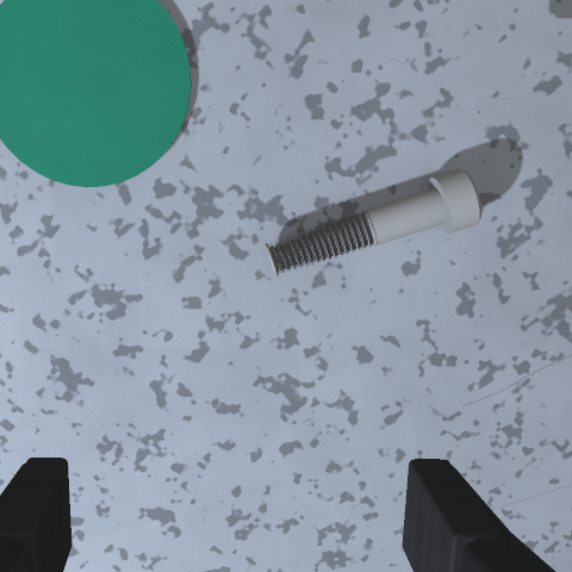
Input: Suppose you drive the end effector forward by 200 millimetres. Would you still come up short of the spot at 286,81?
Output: Nope.
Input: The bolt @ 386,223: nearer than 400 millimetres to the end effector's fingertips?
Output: Yep.
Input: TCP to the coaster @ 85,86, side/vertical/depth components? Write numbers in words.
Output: Left fifty-eight millimetres, up ninety-seven millimetres, forward one hundred fifty-six millimetres.
